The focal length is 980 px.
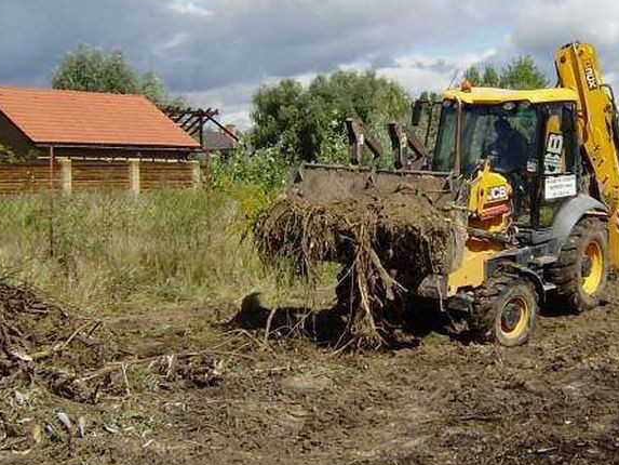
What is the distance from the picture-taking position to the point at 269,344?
8.96 meters

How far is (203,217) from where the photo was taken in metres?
13.6

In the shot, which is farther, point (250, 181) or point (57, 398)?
point (250, 181)

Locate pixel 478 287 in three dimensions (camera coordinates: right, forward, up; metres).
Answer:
(1.52, 8.69, -0.49)

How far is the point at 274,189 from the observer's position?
16.0 m

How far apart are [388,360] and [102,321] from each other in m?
2.73

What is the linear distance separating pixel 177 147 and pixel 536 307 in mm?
29359

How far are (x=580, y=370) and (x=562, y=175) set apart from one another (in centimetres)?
256

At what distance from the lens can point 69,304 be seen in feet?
36.6

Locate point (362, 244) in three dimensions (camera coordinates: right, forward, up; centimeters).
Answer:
(45, 828, -11)

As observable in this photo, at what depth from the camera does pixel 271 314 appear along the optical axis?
9496mm

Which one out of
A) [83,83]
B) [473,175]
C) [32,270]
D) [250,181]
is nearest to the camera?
[473,175]

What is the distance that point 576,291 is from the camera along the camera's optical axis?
10.1 metres

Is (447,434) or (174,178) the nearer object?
(447,434)

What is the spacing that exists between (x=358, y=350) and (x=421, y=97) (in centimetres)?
263

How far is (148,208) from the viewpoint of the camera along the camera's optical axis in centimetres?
1380

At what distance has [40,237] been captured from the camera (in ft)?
41.6

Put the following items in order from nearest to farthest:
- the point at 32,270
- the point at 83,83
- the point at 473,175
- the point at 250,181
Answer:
the point at 473,175, the point at 32,270, the point at 250,181, the point at 83,83

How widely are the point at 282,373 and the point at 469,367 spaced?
1593 millimetres

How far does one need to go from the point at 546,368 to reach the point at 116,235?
667 cm

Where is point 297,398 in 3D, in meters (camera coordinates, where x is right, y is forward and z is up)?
(-0.08, 7.50, -1.27)

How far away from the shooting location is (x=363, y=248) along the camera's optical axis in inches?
326

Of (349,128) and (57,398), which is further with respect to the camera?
(349,128)
